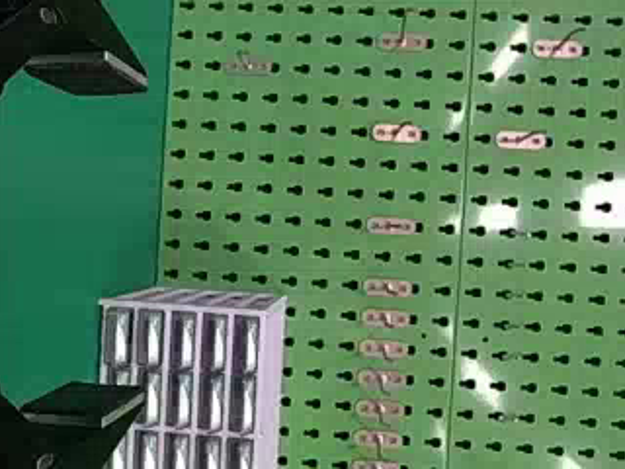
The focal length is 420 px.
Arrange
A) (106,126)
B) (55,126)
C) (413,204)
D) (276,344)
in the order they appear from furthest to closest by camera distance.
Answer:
(413,204) > (276,344) > (106,126) > (55,126)

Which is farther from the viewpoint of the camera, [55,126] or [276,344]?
[276,344]

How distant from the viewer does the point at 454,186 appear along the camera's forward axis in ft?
2.198

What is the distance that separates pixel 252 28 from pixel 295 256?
38.5cm

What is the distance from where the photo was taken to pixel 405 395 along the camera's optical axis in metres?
0.679

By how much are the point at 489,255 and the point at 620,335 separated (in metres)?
0.253

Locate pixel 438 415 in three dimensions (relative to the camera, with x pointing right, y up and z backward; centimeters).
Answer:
(21.3, -30.4, -69.1)

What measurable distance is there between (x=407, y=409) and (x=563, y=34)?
2.196 ft

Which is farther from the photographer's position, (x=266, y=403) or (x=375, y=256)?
(x=375, y=256)

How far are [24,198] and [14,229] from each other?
0.033 metres

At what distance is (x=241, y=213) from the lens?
2.323 ft

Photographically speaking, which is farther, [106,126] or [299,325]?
[299,325]

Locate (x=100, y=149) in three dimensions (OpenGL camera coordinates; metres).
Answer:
(-0.268, 0.108, -0.555)

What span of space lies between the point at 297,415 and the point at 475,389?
29.5 centimetres

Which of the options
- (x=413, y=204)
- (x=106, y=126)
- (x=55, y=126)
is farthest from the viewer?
(x=413, y=204)

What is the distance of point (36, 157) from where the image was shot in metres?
0.451

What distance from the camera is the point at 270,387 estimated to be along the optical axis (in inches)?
24.13

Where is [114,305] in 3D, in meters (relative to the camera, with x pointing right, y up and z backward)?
(-0.259, -0.094, -0.572)

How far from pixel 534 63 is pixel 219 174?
0.544m

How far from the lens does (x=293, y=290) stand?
69.9 centimetres

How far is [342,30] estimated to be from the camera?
0.690 metres

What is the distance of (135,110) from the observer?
63.1 centimetres

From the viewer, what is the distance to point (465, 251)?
2.190 feet
